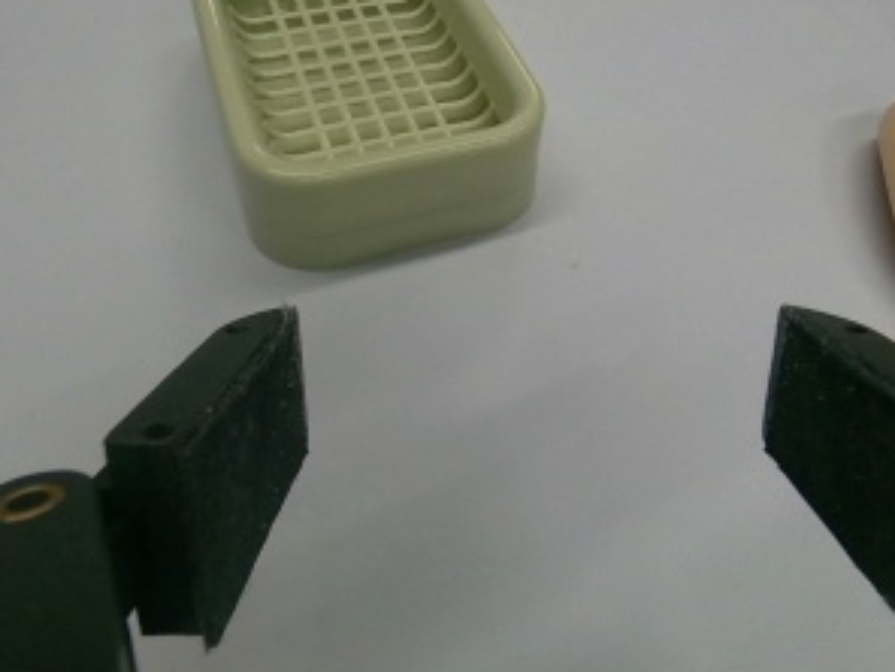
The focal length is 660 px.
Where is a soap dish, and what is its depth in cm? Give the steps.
Pixel: (382, 104)
Edges: (224, 117), (512, 47)
Apparent size = √((512 - 224)² + (117 - 47)²) = 296 px
Real size ≈ 8.4 cm
Depth = focal length · real size / apparent size = 660 · 8.4 / 296 = 18.7 cm
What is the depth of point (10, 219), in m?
0.186
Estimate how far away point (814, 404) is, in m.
0.088
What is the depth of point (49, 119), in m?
0.208
